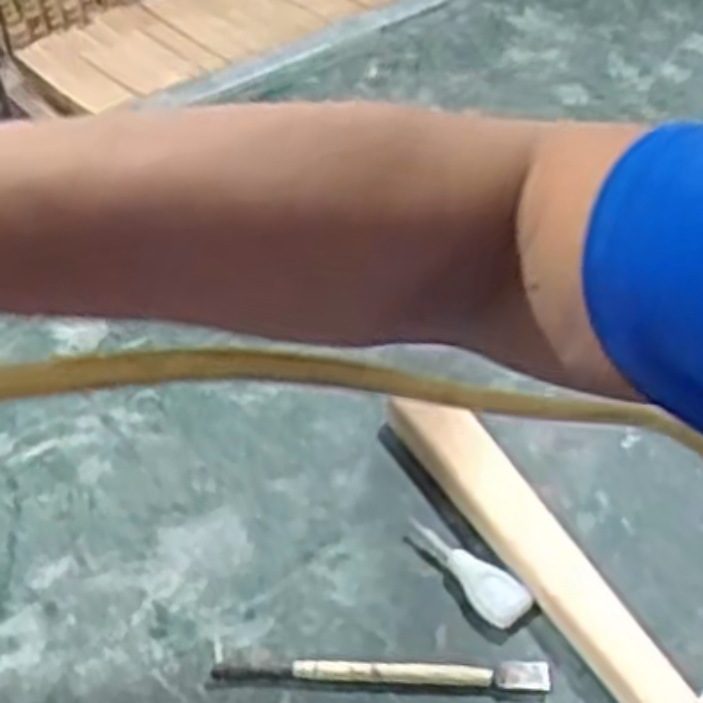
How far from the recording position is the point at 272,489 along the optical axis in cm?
84.5

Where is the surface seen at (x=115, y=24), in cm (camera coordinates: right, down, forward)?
(-41.8, -57.9, 204.1)

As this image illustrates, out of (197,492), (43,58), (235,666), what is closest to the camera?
(235,666)

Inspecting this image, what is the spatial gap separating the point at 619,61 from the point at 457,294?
3.478 ft

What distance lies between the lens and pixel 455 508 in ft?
2.709

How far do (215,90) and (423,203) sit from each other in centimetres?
93.8

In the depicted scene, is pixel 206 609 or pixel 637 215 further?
pixel 206 609

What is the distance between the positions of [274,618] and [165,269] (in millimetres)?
514

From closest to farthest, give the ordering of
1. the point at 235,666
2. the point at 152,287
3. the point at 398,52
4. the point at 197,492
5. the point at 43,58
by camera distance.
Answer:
the point at 152,287, the point at 235,666, the point at 197,492, the point at 398,52, the point at 43,58

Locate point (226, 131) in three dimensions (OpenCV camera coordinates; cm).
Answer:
(-3.1, -5.4, 28.3)

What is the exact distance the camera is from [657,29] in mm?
1399

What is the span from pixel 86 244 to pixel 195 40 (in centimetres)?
184.6

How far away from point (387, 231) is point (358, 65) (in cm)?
101.7

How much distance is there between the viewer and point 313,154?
29.3cm

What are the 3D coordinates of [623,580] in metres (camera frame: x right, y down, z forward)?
(0.183, 0.154, 0.784)

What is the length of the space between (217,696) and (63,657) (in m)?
0.104

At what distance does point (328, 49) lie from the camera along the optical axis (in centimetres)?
128.5

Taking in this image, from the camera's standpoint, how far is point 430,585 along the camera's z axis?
2.545 ft

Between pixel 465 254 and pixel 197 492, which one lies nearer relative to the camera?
pixel 465 254

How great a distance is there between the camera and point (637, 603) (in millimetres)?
768

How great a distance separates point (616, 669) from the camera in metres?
0.719

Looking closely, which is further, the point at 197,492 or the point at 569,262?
the point at 197,492

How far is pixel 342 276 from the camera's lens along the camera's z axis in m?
0.305
